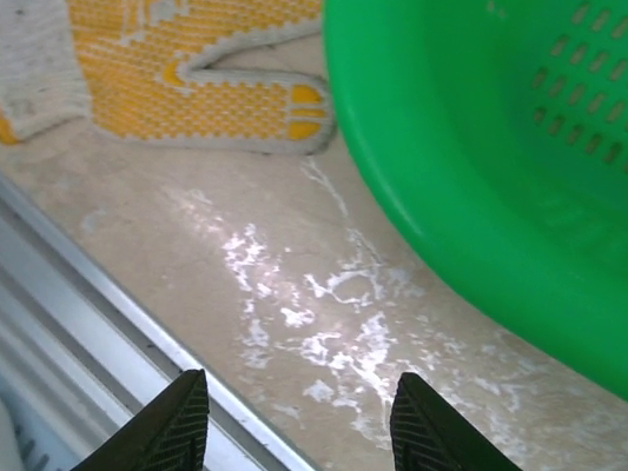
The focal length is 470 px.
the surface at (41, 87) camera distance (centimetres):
21.1
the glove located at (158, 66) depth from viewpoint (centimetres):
19.6
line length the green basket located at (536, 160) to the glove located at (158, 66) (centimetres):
15.4
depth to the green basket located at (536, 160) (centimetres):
16.2
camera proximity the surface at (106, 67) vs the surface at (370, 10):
surface at (370, 10)
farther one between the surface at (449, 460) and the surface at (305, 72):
surface at (305, 72)
